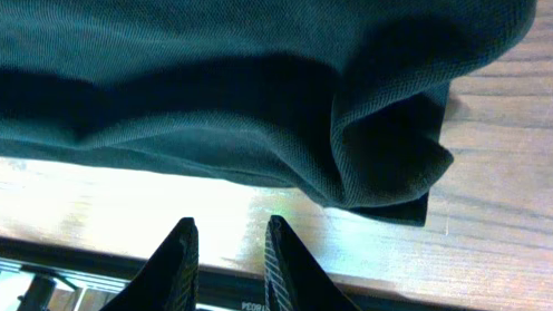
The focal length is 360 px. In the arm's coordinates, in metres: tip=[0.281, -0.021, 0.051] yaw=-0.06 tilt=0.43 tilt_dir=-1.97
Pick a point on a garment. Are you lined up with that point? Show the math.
Garment: pixel (236, 47)
Where the gripper would land: (250, 124)
Gap right in the image: about -0.007 m
Gap up in the image: about 0.017 m
Image right, in the arm's axes = (cos(yaw), sin(yaw)) = (cos(-0.06), sin(-0.06)) = (0.998, -0.060)
Image up, in the arm's axes = (-sin(yaw), cos(yaw)) = (0.060, 0.998)
Move = gap right * image right + gap up * image up = -0.007 * (0.998, -0.060) + 0.017 * (0.060, 0.998) = (-0.006, 0.017) m
Goal = tip + move = (0.281, -0.021) + (-0.006, 0.017) = (0.275, -0.004) m
Length of the move = sqrt((-0.006)^2 + 0.017^2) = 0.018 m
Lined up (within 0.02 m)? 0.018 < 0.02, so yes
